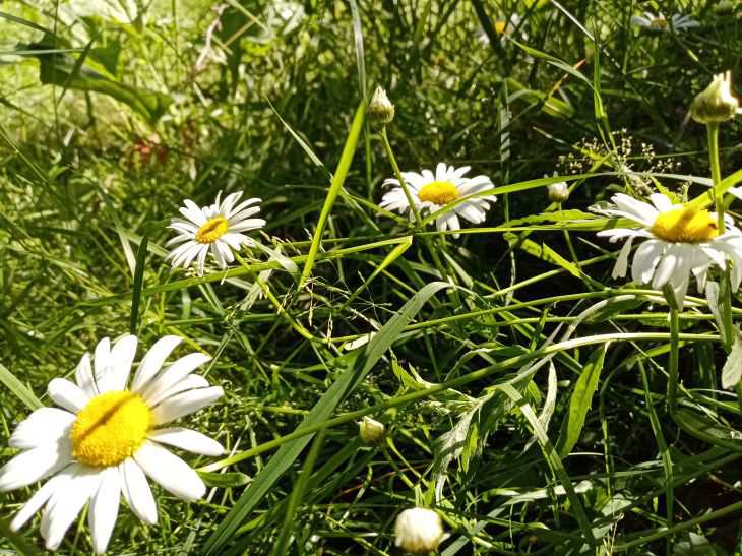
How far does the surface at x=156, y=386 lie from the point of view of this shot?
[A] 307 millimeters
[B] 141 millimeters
A
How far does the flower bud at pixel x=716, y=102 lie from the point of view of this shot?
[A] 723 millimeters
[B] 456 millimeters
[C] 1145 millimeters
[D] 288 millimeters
D
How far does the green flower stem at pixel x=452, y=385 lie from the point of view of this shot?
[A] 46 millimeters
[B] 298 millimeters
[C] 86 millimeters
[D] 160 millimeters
B
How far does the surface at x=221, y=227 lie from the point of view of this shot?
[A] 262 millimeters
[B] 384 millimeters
B
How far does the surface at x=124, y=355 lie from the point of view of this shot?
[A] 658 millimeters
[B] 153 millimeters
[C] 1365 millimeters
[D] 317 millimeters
D
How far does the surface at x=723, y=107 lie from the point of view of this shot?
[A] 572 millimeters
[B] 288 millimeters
B
